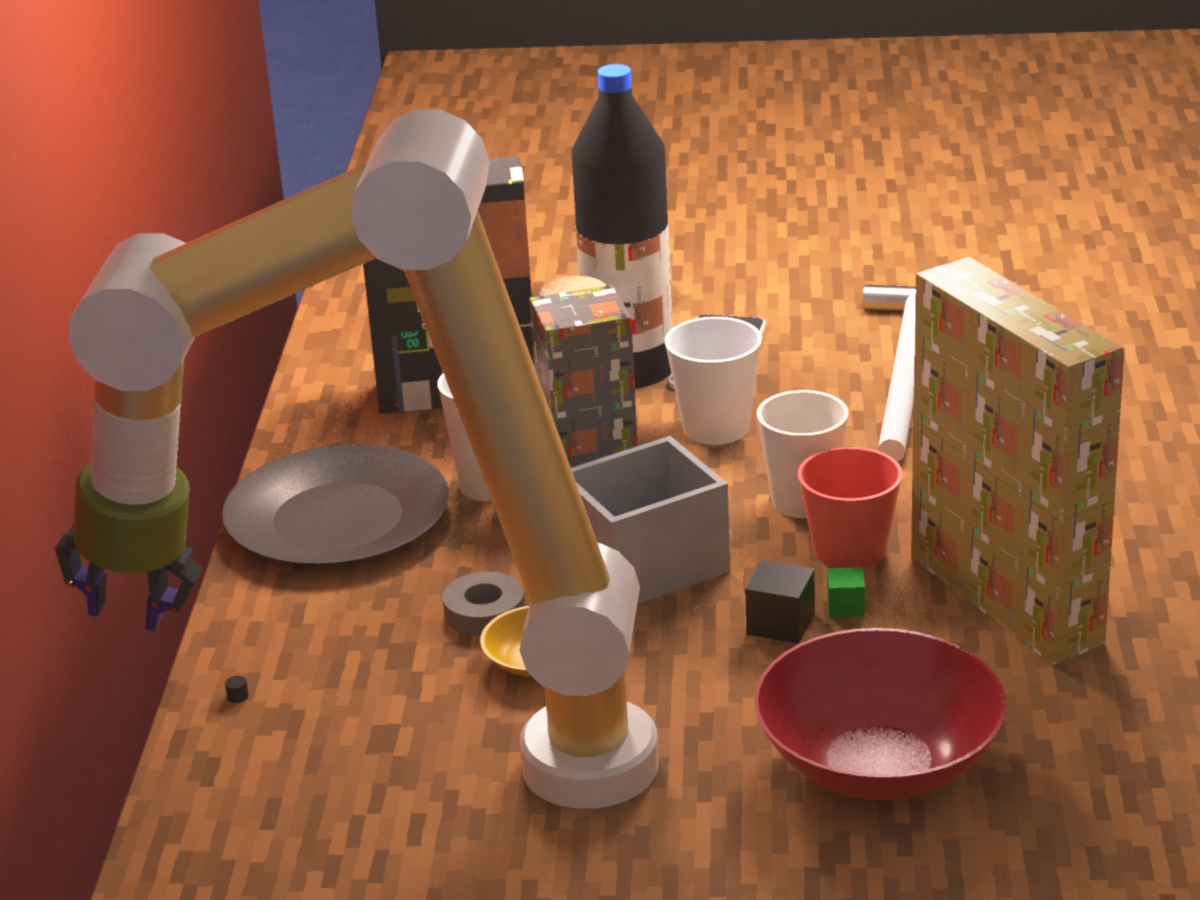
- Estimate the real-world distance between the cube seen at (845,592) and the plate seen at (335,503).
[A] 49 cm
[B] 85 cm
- [A] 49 cm
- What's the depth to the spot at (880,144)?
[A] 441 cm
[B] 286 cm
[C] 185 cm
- [B] 286 cm
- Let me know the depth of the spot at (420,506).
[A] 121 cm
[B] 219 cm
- [B] 219 cm
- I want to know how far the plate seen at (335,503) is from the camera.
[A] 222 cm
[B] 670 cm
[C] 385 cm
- [A] 222 cm
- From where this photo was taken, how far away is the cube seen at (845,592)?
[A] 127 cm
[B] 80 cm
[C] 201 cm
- [C] 201 cm
